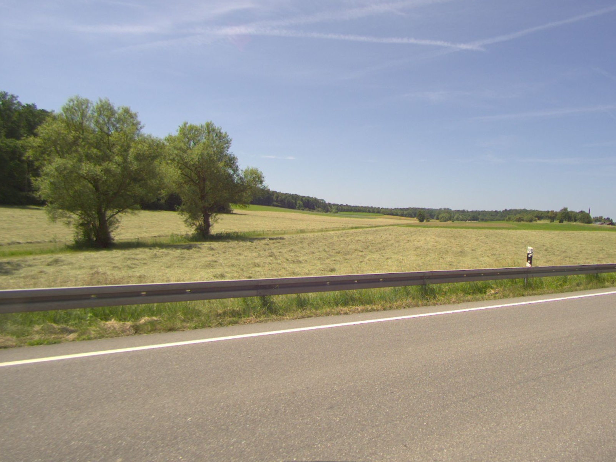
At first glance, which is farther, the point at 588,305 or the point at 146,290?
the point at 588,305

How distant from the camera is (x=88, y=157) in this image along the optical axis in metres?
33.9

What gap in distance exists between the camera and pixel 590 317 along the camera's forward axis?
6868 millimetres

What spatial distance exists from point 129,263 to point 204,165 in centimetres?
2568

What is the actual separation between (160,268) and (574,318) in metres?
19.6

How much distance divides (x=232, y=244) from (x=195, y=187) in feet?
43.8

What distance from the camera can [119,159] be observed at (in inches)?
1295

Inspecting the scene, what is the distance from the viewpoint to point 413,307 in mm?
7616

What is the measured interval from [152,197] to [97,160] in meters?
5.73

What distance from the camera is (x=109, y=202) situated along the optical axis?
34.0 m

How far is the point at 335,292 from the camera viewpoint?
9309mm

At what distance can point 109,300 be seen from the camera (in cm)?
579

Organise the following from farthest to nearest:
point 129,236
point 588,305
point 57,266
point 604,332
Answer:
point 129,236, point 57,266, point 588,305, point 604,332

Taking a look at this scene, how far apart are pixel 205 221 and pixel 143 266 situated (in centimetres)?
2759

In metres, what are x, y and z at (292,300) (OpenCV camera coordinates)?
(-0.35, 1.55, 8.77)

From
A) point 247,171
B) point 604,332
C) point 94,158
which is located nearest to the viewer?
point 604,332

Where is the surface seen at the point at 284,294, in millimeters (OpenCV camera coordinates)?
(-526, 1408, 8790)

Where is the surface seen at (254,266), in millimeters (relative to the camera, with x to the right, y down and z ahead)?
(-3349, 2155, 24079)

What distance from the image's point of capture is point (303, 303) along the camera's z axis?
881 cm

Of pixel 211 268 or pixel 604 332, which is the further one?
pixel 211 268

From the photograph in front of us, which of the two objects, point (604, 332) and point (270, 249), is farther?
point (270, 249)

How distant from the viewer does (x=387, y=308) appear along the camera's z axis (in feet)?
24.4

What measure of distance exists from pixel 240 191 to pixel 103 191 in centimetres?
1990
